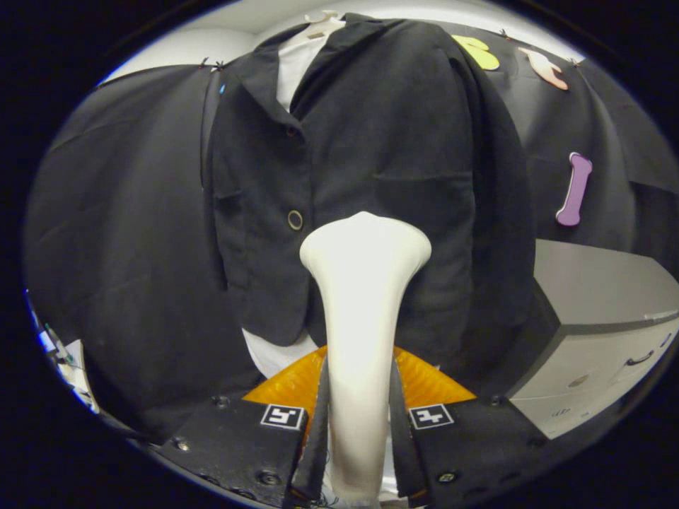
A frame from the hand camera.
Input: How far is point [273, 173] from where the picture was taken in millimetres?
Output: Maybe 240mm.
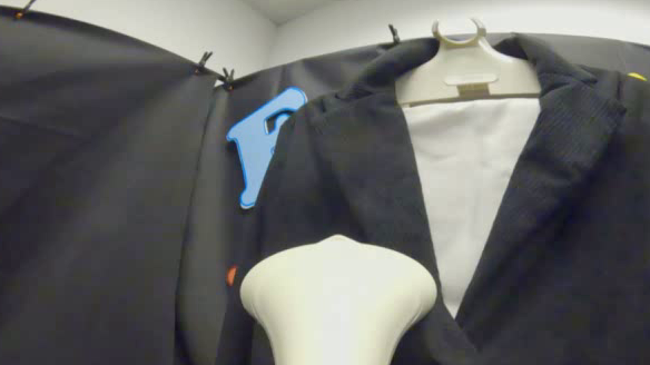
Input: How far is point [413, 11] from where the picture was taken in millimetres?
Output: Maybe 1614mm.
